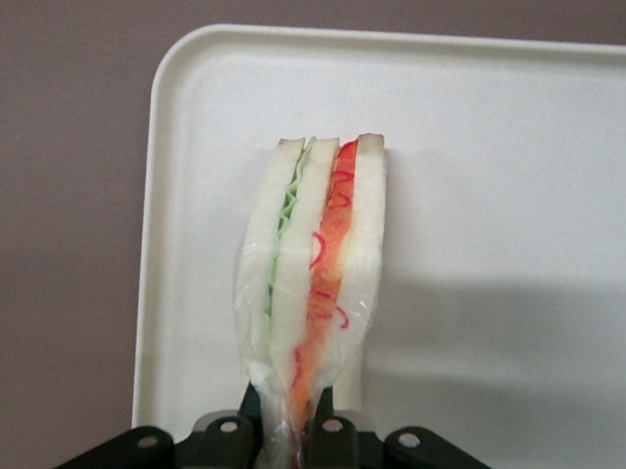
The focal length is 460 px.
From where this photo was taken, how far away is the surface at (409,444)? 0.105 meters
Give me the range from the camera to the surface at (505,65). 0.202 meters
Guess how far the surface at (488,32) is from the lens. 0.203 meters
